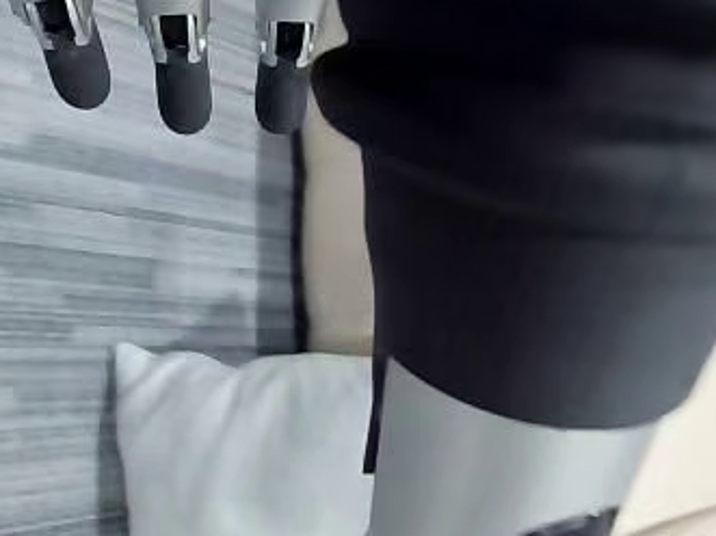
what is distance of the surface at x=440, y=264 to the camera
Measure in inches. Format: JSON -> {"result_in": 2.6}
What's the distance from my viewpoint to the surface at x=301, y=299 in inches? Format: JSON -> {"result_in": 30.8}
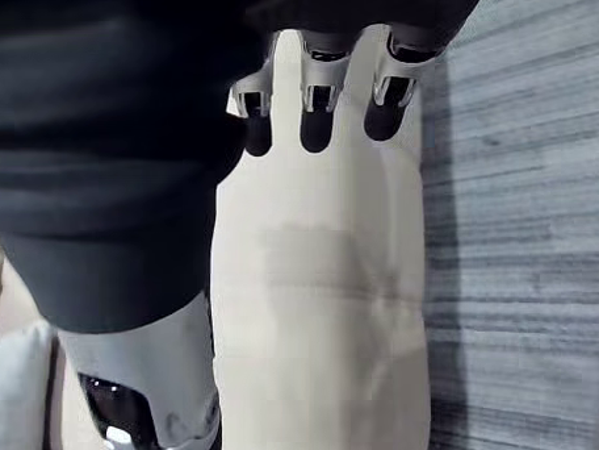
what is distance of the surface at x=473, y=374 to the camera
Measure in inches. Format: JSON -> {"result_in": 22.0}
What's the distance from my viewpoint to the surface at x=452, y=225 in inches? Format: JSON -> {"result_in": 24.1}
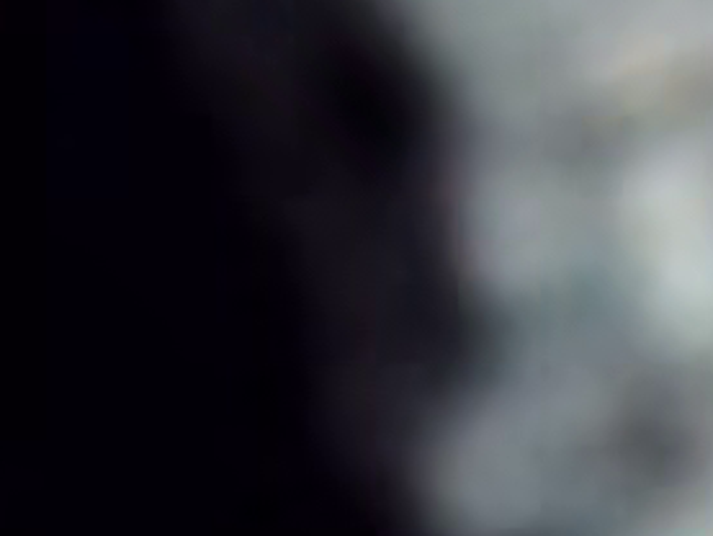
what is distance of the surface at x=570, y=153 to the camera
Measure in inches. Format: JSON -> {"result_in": 2.7}
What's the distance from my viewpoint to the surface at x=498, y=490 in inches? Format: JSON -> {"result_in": 2.7}
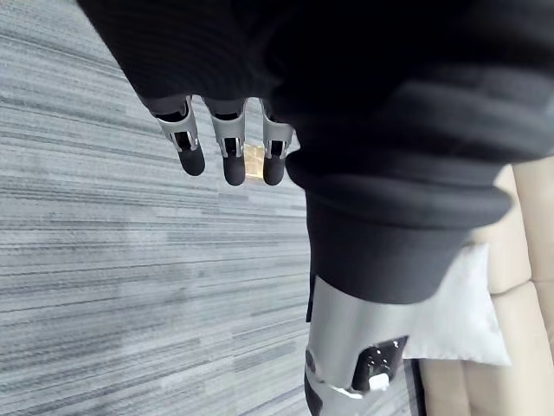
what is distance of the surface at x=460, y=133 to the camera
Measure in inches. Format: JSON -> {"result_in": 1.9}
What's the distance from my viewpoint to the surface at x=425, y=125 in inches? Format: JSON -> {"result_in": 1.9}
